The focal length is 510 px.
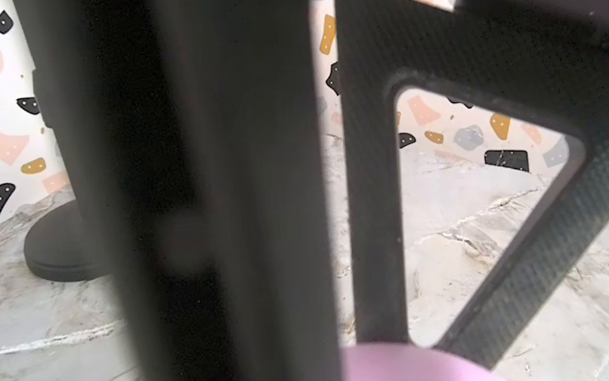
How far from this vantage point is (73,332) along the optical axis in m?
0.413

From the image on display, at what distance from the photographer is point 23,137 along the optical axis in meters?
0.583

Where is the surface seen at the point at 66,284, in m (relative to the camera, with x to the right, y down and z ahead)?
(-0.191, 0.073, 0.461)

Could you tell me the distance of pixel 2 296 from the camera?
45.8 centimetres

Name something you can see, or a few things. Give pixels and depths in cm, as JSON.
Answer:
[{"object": "black stand", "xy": [64, 248], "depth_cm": 47.7}]

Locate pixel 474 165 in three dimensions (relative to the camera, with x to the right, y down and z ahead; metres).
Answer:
(0.201, -0.027, 0.566)

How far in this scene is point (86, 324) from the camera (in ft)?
1.370

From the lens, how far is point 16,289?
1.519 feet

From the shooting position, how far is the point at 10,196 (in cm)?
58.3

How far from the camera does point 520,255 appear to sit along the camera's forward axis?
89 mm

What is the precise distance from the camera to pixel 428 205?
50.3 cm
